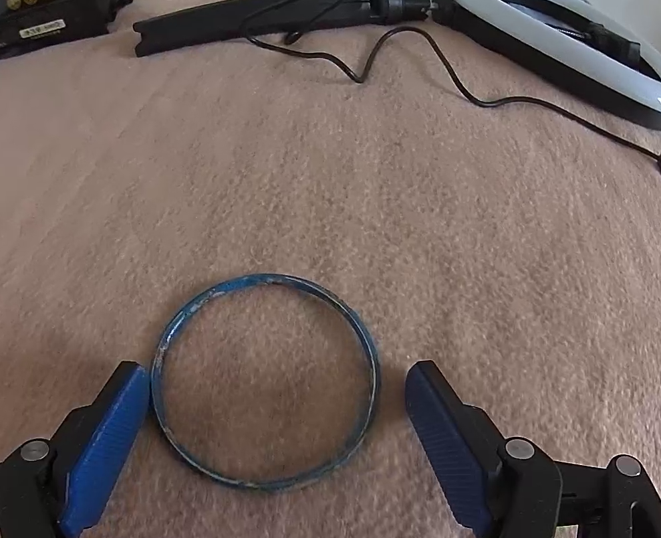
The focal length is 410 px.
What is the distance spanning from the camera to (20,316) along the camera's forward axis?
121 mm

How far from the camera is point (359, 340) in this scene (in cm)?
12.7

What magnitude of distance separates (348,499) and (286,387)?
0.125 feet

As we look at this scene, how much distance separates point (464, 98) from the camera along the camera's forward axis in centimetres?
20.6

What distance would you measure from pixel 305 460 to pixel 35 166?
0.605 feet

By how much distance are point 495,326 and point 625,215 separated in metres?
0.109

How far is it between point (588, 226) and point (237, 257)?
153mm

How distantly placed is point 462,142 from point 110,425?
0.181 meters

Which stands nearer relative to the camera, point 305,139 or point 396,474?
point 396,474

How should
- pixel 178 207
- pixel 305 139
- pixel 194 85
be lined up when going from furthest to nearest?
pixel 194 85 > pixel 305 139 > pixel 178 207

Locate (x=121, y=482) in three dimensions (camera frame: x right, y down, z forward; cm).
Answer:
(-5.8, 6.3, 9.6)

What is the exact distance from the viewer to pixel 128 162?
0.166m

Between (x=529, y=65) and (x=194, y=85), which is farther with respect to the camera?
(x=529, y=65)

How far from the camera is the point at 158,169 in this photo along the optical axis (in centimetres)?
16.4

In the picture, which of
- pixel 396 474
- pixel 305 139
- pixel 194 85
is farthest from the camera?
pixel 194 85

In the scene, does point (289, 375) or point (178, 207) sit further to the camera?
point (178, 207)

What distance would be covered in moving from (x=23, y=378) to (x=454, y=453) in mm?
134

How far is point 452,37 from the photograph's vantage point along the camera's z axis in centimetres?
25.0

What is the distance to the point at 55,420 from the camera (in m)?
0.103

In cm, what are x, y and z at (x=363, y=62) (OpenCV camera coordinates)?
(2.2, -12.0, 22.1)

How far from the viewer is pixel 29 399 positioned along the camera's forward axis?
0.105 metres

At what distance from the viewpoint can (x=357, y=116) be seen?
0.622 feet

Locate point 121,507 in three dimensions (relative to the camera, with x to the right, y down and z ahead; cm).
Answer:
(-5.7, 6.9, 9.2)
